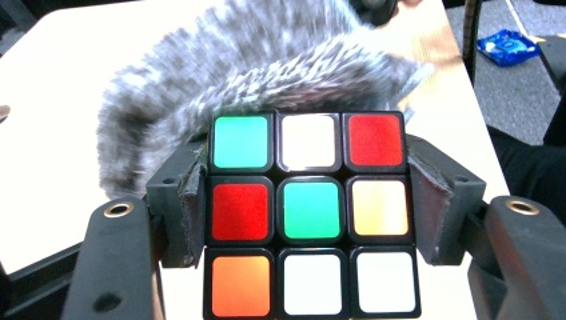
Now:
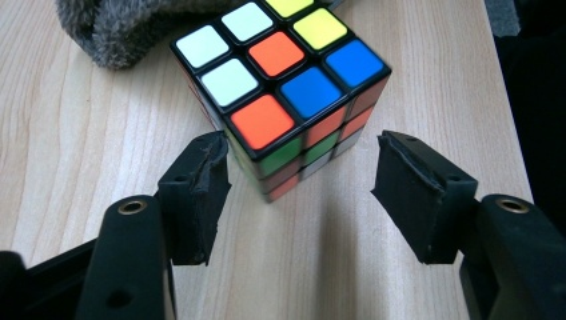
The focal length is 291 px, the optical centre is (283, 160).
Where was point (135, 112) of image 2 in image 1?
hidden
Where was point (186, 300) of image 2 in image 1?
out of view
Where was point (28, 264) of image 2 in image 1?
out of view
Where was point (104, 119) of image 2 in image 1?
hidden
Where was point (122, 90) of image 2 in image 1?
hidden
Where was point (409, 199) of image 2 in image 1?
on the gripper
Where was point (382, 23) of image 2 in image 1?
hidden
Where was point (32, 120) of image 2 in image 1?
hidden
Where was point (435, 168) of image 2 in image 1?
on the gripper
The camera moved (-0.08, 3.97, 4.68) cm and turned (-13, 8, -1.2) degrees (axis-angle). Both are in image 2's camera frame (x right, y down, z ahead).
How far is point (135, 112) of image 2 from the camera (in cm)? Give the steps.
In image 1: hidden, so can't triangulate
Depth: about 15.7 cm
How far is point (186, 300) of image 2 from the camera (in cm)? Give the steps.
In image 1: out of view, so can't triangulate
Depth: about 12.2 cm
